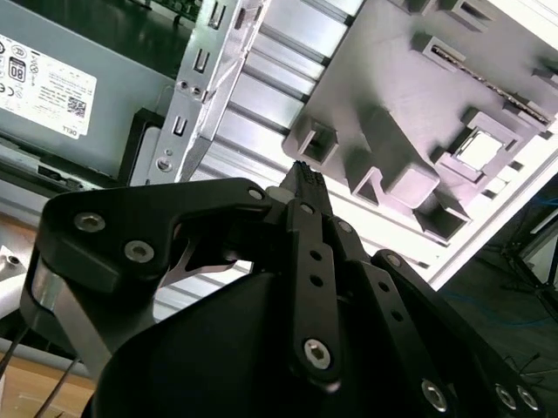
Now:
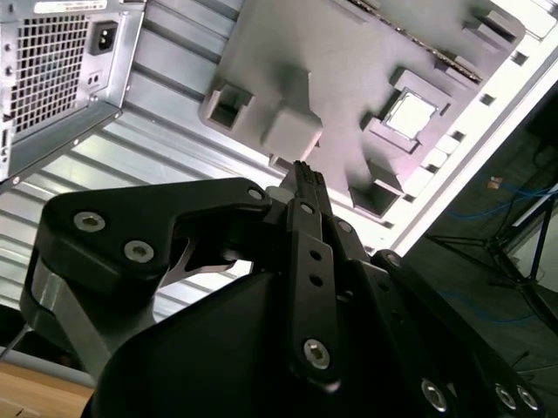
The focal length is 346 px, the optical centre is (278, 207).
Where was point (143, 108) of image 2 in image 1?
[231, 140]
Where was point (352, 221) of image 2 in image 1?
[412, 241]
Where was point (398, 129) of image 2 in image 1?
[466, 162]
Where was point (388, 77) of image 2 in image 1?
[460, 116]
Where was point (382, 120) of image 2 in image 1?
[452, 154]
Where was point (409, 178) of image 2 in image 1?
[469, 203]
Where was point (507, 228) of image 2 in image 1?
[523, 235]
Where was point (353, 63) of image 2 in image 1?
[430, 104]
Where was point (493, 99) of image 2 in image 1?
[551, 134]
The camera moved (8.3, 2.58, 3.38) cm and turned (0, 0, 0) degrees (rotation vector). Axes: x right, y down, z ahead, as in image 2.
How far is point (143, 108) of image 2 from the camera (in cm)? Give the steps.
Match in image 1: (231, 140)
Lens distortion: small
Without the rotation = (231, 140) rotated by (0, 0, 0) degrees = (231, 140)
Parallax in x = 231 − 143 = 88 px
Pixels from centre = 231 − 278 = -47 px
Depth = (focal length × move right − pixels from centre × move ahead) / parallax = (346 × 8.3 − (-47) × 3.38) / 88 = (2871.8 − (-158.86)) / 88 = 3030.66 / 88 = 34.4 cm
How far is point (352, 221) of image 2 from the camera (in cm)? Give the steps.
Match in image 1: (412, 241)
Lens distortion: small
Without the rotation = (412, 241) rotated by (0, 0, 0) degrees = (412, 241)
Parallax in x = 412 − 352 = 60 px
Pixels from centre = 412 − 278 = 134 px
Depth = (focal length × move right − pixels from centre × move ahead) / parallax = (346 × 8.3 − 134 × 3.38) / 60 = (2871.8 − 452.92) / 60 = 2418.88 / 60 = 40.3 cm
